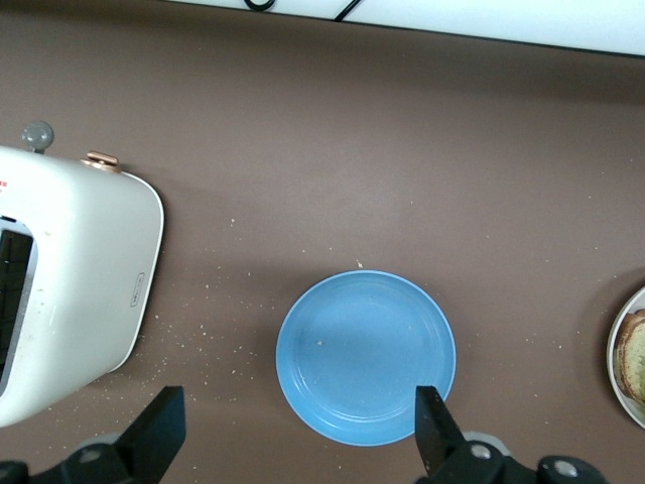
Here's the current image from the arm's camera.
- Relative to the white toaster, does the gripper go away from or toward it when sliding slightly left in the camera's view?
= toward
- If the white toaster were pushed directly away from the centre of the photo, which way would it move in the image, left or right?
= left
